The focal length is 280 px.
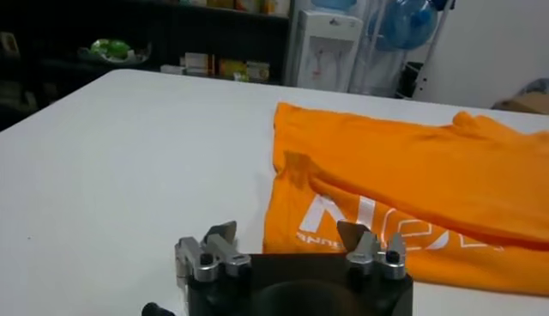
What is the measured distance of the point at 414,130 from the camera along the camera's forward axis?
0.46 metres

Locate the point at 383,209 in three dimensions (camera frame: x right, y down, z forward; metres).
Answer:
(0.103, 0.048, 0.273)

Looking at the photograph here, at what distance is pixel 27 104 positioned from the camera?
5.667ft

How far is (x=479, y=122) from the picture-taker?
1.675ft

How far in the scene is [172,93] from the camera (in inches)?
19.21

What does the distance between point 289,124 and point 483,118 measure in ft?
1.28

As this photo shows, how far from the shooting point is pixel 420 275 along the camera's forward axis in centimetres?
21.8

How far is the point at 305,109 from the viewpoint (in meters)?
0.48

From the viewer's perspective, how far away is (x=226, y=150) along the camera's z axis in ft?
1.14

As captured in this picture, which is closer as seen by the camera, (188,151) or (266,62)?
(188,151)

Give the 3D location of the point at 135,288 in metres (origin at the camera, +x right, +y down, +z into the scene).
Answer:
(-0.094, 0.085, 0.186)

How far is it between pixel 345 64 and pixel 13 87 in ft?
6.60

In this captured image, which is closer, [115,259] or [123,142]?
[115,259]

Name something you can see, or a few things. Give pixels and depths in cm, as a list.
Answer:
- orange T-shirt [403,177]: 33.7 cm

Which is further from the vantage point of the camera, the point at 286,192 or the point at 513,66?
the point at 513,66

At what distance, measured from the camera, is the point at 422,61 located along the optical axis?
1.90 meters

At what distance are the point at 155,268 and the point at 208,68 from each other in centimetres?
170.3

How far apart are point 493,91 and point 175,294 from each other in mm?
2557
